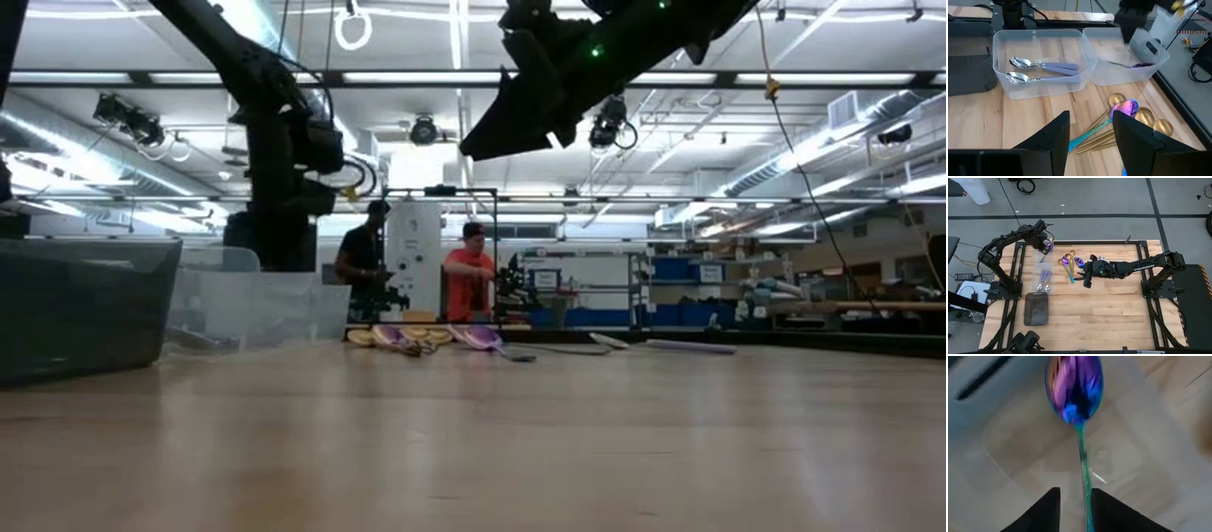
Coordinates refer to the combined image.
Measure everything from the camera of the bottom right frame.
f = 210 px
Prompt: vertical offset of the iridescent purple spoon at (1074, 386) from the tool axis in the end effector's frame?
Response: Up 0.057 m.

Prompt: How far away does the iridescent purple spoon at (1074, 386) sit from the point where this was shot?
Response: Approx. 0.137 m.

